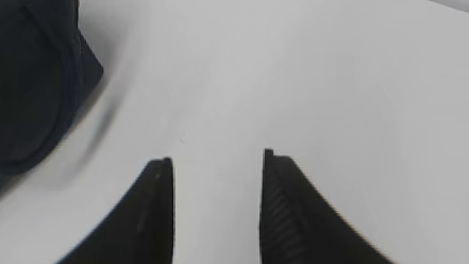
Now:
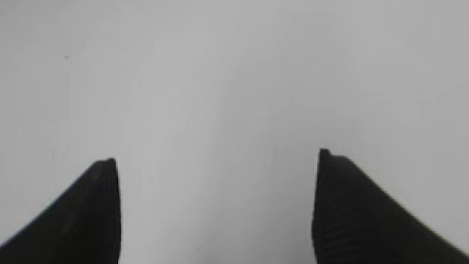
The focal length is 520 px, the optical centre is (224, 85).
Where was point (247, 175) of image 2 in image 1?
out of view
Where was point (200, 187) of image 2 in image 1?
out of view
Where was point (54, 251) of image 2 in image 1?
on the gripper
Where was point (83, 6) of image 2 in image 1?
hidden
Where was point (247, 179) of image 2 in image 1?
out of view
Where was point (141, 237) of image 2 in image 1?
out of view
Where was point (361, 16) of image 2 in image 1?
out of view
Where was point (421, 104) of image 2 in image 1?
out of view
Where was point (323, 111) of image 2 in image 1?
out of view
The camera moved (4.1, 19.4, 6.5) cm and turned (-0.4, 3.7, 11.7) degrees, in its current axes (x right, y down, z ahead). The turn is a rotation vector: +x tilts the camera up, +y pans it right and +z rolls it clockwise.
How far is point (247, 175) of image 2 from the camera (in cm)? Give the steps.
Same point in image 1: out of view, so can't triangulate
Depth ≈ 36.0 cm
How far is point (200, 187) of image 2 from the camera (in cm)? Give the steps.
Same point in image 1: out of view, so can't triangulate
Depth ≈ 35.4 cm
